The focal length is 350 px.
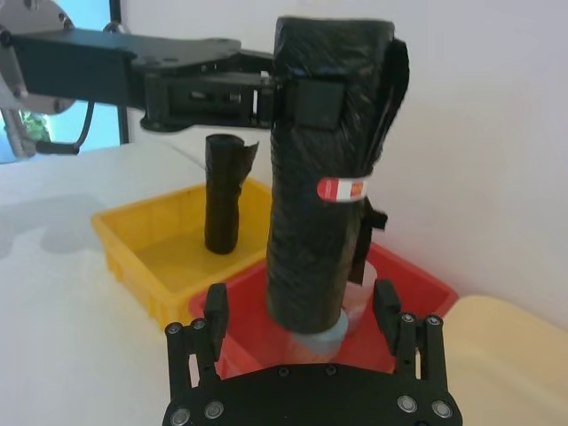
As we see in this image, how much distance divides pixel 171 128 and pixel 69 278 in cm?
36.6

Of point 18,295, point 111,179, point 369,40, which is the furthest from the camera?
point 111,179

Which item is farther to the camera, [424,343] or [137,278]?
[137,278]

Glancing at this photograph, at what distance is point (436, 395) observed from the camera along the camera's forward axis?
10.4 cm

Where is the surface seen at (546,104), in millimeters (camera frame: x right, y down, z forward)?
(219, -90, 287)

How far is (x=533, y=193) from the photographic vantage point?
12.37 inches

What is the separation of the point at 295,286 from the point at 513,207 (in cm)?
25.8

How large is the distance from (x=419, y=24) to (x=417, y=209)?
197 mm

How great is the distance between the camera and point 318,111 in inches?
5.55

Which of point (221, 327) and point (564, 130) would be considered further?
point (564, 130)

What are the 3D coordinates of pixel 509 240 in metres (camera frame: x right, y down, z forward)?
(0.226, 0.027, 0.344)

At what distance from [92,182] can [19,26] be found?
0.483 m

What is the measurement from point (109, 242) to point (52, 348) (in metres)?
0.118

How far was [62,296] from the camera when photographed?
39.5cm

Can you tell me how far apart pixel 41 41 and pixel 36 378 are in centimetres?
30.3

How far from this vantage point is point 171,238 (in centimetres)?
50.3

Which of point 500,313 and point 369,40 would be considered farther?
point 500,313

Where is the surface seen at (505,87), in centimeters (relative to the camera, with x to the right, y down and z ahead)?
(19.7, -11.1, 30.5)

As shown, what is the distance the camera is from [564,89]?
277 millimetres

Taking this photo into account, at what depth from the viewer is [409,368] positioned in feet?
0.405

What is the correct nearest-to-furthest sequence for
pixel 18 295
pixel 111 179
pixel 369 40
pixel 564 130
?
pixel 369 40 → pixel 564 130 → pixel 18 295 → pixel 111 179

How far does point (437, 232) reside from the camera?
401 mm

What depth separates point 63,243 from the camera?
1.532 ft
